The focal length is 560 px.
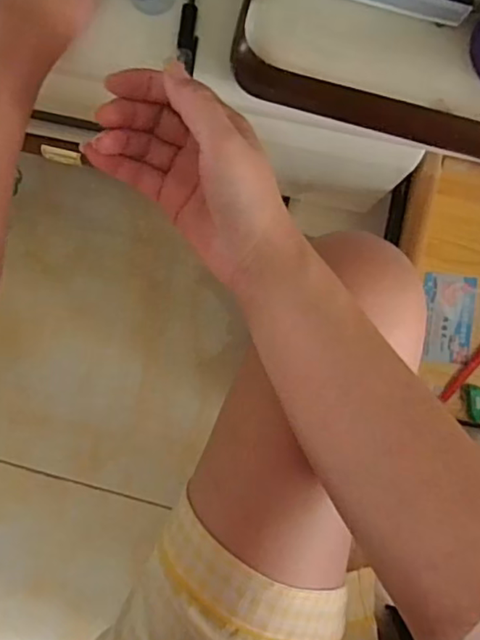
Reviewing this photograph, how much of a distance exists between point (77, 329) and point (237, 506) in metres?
0.52

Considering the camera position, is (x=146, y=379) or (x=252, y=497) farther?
(x=146, y=379)

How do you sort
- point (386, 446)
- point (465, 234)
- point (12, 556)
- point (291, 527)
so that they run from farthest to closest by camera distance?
point (12, 556)
point (465, 234)
point (291, 527)
point (386, 446)

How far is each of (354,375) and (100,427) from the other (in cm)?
59.2

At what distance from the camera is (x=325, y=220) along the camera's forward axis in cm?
61.3

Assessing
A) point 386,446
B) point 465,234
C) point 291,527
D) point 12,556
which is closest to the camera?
point 386,446

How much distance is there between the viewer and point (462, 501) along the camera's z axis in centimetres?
26.7

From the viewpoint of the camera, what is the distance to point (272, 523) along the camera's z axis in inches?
14.11

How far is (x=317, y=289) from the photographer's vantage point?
0.964ft

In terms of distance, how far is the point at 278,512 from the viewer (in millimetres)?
358

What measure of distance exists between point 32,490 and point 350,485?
2.055 ft

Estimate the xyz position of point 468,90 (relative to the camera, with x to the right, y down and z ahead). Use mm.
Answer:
(130, -130, 317)

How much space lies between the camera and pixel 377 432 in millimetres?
283

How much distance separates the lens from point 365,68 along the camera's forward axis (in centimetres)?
32.2

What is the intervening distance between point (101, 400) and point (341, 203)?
17.26 inches

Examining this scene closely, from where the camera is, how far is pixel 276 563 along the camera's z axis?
0.36m

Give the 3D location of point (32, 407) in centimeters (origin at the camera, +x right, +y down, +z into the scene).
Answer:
(-29.6, 12.4, 80.2)

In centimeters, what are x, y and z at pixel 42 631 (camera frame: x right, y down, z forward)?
(-26.0, 40.9, 74.7)

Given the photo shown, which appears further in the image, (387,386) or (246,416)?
(246,416)

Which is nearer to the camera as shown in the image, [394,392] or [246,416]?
[394,392]

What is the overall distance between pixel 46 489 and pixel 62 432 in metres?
0.08

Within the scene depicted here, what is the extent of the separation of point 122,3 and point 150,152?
12.1 cm

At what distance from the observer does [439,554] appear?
0.26m
